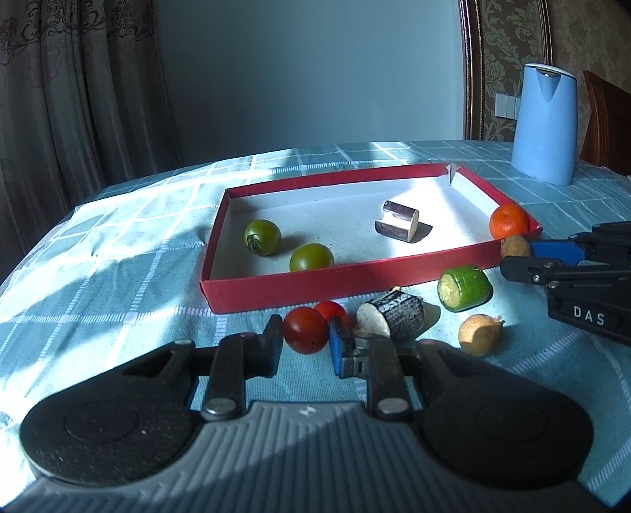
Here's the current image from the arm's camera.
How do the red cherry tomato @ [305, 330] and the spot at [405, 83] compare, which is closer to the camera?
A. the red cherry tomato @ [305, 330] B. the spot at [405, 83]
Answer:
A. the red cherry tomato @ [305, 330]
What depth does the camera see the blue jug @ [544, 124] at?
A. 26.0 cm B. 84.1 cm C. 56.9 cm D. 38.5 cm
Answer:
D. 38.5 cm
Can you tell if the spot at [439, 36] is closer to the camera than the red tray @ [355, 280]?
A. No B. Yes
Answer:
A. No
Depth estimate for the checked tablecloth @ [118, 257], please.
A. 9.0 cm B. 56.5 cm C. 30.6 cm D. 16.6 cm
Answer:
C. 30.6 cm
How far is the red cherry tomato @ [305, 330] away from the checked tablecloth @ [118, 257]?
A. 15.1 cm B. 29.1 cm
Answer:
B. 29.1 cm
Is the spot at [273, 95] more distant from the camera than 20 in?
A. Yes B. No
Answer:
A. Yes
